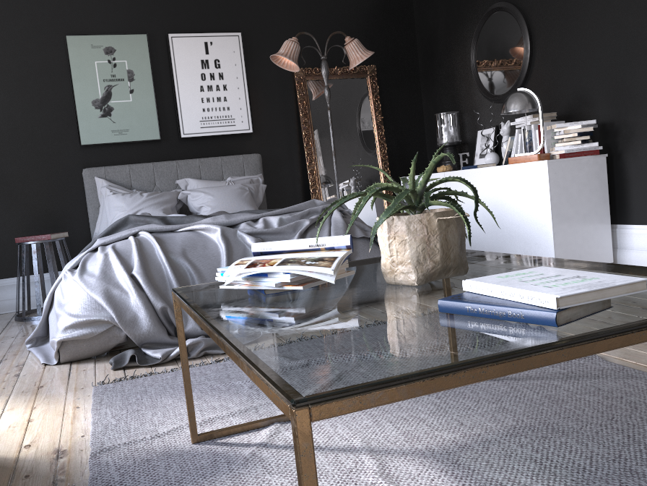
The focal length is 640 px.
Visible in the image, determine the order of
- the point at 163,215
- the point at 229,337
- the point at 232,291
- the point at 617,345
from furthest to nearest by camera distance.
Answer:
the point at 163,215 > the point at 232,291 > the point at 229,337 > the point at 617,345

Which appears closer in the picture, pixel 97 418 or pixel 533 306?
pixel 533 306

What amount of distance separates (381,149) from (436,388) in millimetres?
6493

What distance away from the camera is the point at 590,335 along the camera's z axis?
106 cm

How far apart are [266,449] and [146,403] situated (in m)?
0.88

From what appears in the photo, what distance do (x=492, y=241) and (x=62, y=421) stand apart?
385 cm

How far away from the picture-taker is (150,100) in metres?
6.50

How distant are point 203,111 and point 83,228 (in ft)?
5.58

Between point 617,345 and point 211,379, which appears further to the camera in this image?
point 211,379

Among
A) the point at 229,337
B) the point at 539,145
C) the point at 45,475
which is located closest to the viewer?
the point at 229,337

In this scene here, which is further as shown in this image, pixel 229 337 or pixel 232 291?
pixel 232 291

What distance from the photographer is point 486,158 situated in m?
5.90

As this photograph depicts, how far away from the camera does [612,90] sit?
488 centimetres

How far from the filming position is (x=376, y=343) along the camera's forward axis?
3.82ft

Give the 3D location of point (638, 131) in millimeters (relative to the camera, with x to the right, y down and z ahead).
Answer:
(2325, -823, 4697)

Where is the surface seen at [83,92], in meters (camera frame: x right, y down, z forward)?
(-2.35, -1.47, 6.29)

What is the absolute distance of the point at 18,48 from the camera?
6124 millimetres

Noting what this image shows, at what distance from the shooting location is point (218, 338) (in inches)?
55.9

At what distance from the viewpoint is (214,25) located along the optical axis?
6741mm

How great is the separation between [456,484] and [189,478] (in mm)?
822

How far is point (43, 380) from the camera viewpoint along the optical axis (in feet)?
11.3

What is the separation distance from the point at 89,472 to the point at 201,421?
0.47 metres

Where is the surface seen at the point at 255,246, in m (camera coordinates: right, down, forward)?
(-0.21, 0.01, 2.01)
